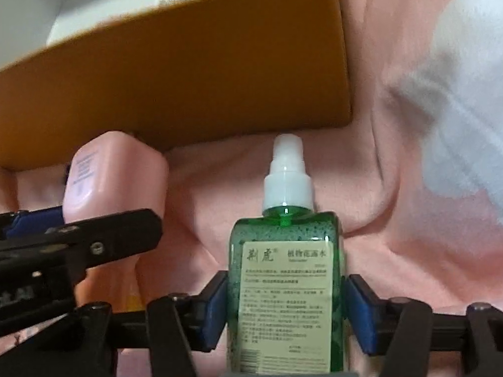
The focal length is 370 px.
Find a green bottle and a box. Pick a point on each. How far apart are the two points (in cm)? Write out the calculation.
Green bottle: at (284, 297), depth: about 12.2 cm
Box: at (167, 5), depth: about 11.8 cm
Offset across the image: about 11.1 cm
Depth offset = 12.2 - 11.8 = 0.4 cm
Distance = sqrt(offset across the image^2 + depth offset^2) = sqrt(11.1^2 + 0.4^2) = 11.1 cm
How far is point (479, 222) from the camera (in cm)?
13.5
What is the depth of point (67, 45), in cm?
13.0
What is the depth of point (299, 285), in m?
0.122
